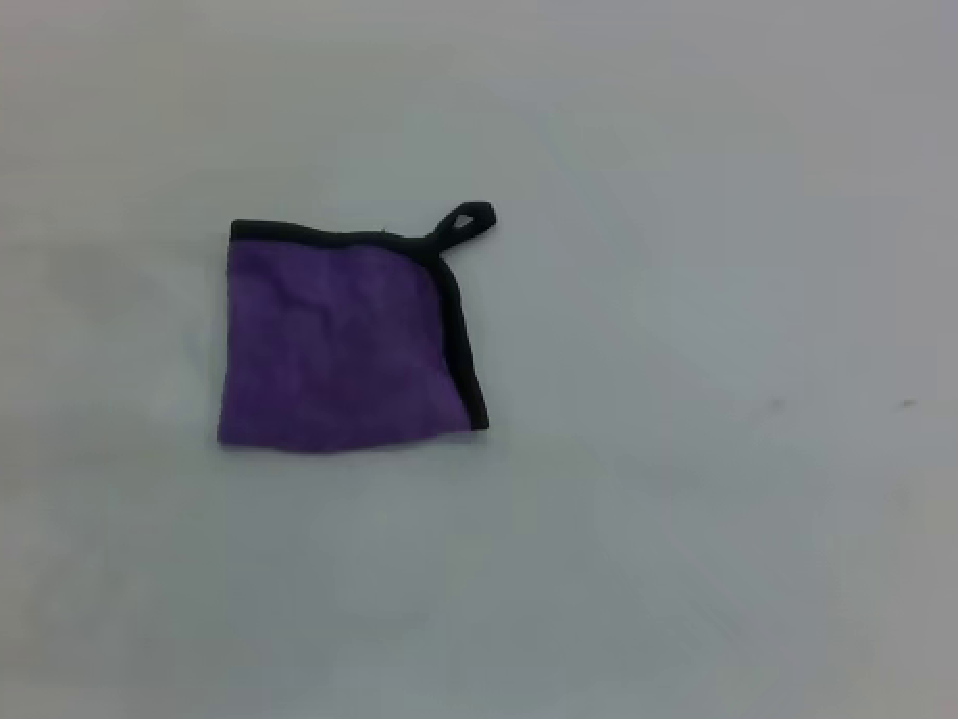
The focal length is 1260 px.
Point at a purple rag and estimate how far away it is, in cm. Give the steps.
Pixel: (350, 355)
Opposite edges: (230, 327), (463, 327)
Size in pixels = 463 − 230 = 233 px
Real size ≈ 10.5 cm
Depth = focal length × real size / size in pixels = 1260 × 10.5 / 233 = 56.8 cm
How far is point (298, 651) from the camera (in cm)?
50.6
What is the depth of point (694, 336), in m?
0.58
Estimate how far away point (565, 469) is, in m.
0.55
